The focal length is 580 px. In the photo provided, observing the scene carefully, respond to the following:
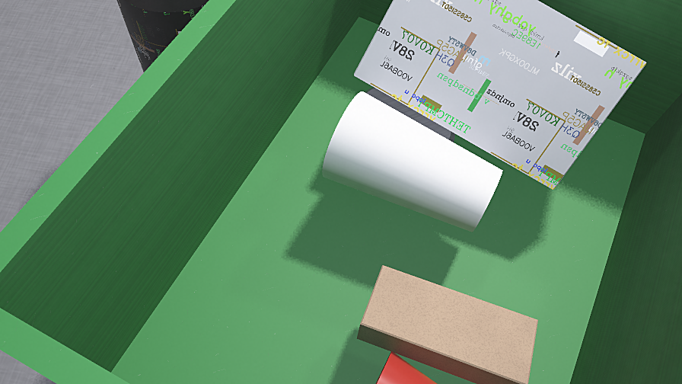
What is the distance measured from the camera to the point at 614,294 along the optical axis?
388mm

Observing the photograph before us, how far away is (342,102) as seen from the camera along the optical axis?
49.9 cm

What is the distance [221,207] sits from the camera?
435 millimetres

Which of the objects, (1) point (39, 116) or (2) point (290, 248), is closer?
(2) point (290, 248)

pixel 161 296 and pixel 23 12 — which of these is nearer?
pixel 161 296

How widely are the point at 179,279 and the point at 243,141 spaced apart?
10.9 centimetres

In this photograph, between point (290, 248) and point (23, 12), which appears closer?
point (290, 248)

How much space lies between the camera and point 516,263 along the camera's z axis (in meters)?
0.43

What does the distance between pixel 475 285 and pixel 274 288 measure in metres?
0.15

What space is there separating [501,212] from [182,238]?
241 millimetres

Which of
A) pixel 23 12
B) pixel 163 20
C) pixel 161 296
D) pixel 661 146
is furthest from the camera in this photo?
pixel 23 12

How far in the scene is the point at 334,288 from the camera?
417mm

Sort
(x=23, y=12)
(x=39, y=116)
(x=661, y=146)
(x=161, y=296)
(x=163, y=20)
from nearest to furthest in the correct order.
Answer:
(x=163, y=20)
(x=161, y=296)
(x=661, y=146)
(x=39, y=116)
(x=23, y=12)

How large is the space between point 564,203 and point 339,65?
22.4 centimetres

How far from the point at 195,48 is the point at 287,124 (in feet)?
0.61

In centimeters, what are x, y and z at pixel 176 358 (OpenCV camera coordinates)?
(-11.0, 11.1, 38.8)

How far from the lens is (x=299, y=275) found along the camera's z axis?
0.42 m

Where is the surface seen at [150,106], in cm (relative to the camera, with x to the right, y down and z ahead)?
(-9.4, -4.2, 28.8)

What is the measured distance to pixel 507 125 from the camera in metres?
0.39

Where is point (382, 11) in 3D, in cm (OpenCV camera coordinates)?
(3.8, -16.4, 52.9)

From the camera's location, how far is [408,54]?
15.30 inches

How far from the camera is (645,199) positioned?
0.42m

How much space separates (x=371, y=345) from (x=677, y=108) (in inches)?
11.56
